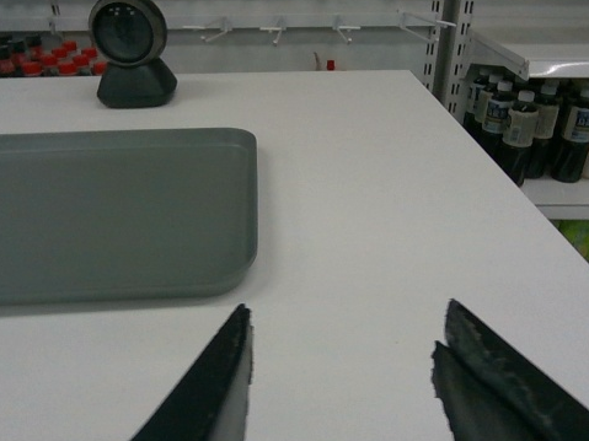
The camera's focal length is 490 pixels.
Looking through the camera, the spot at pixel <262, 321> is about 301 mm away.
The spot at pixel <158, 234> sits 380 mm from the camera.
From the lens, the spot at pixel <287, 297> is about 319 mm away.
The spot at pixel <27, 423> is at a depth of 243 mm.
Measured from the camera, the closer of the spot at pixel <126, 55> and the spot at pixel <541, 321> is the spot at pixel <541, 321>.
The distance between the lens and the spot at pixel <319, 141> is 543 mm.
